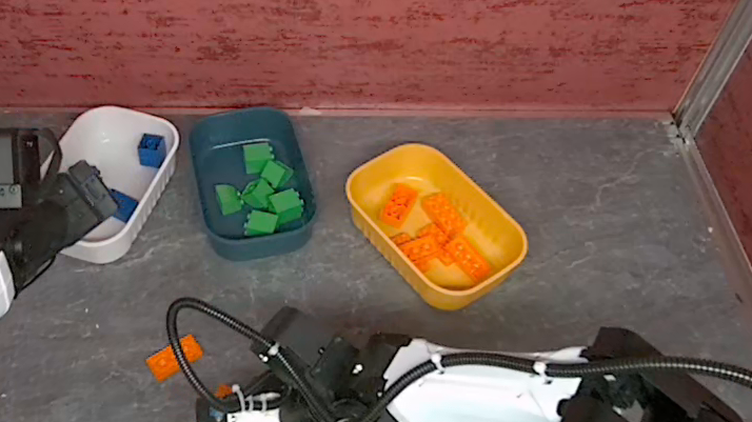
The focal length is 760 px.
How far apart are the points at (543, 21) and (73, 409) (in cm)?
84.2
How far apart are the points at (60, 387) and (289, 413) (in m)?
0.334
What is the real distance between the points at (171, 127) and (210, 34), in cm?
15.4
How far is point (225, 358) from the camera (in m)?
0.972
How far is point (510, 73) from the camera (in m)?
1.206
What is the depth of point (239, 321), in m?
0.698
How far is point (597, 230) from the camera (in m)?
1.107
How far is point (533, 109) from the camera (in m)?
1.276
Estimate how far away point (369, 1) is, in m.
1.096
